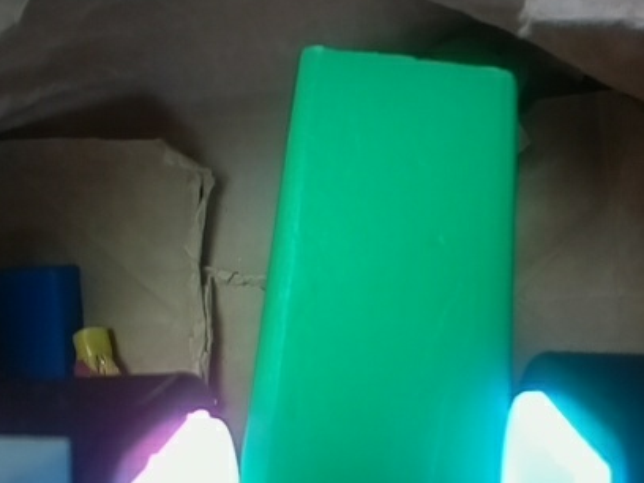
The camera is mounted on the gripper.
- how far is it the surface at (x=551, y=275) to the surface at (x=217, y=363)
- 13.3cm.
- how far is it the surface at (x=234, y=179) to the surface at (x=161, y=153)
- 2.9cm.
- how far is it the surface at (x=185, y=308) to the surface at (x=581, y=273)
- 15.2cm.
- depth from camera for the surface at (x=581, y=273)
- 19.0cm.
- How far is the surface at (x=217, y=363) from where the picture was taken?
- 20.6cm.
